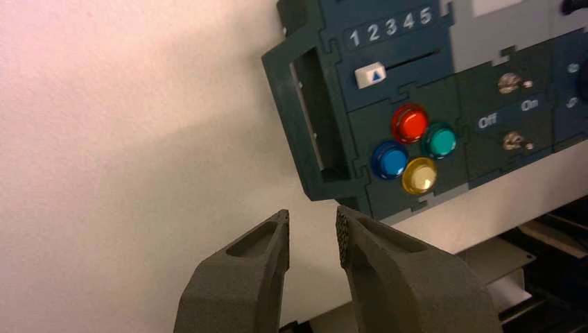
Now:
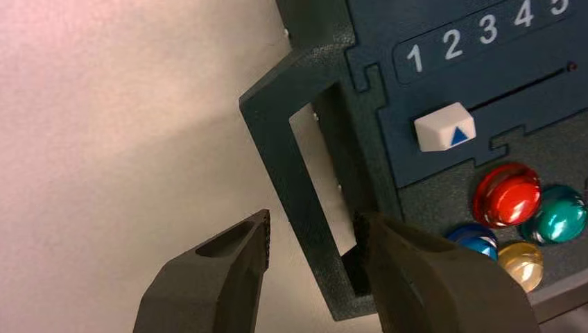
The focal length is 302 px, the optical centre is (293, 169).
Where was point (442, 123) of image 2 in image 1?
[368, 69]
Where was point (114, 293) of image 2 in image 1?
[145, 214]
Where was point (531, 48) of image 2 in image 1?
[414, 39]
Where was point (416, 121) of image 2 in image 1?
[355, 71]
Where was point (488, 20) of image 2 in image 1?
[390, 22]
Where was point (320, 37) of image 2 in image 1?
[307, 23]
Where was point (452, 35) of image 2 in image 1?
[372, 28]
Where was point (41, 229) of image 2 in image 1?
[101, 157]
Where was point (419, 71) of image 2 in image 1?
[356, 45]
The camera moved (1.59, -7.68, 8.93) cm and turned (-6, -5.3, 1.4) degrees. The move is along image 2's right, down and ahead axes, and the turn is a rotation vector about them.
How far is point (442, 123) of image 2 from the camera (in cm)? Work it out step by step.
Same point in image 1: (368, 69)
Lens distortion: small
With the camera's turn undone = (368, 69) rotated by (6, 5.3, -1.4) degrees = (399, 27)
Disparity in y = 27 − 123 = -96 px
Pixels from centre = 27 − 169 = -142 px
Depth = (focal length × move down − pixels from centre × move ahead) ÷ disparity = (302 × (-7.68) − (-142) × 8.93) ÷ (-96) = (-2319.36 − (-1268.06)) ÷ (-96) = -1051.3 ÷ (-96) = 11.0 cm
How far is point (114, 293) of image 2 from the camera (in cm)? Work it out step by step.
Same point in image 1: (145, 214)
Lens distortion: small
With the camera's turn undone = (145, 214) rotated by (6, 5.3, -1.4) degrees = (180, 184)
Disparity in y = 184 − 293 = -109 px
Pixels from centre = 184 − 169 = 15 px
Depth = (focal length × move down − pixels from centre × move ahead) ÷ disparity = (302 × (-7.68) − 15 × 8.93) ÷ (-109) = (-2319.36 − 133.95) ÷ (-109) = -2453.31 ÷ (-109) = 22.5 cm
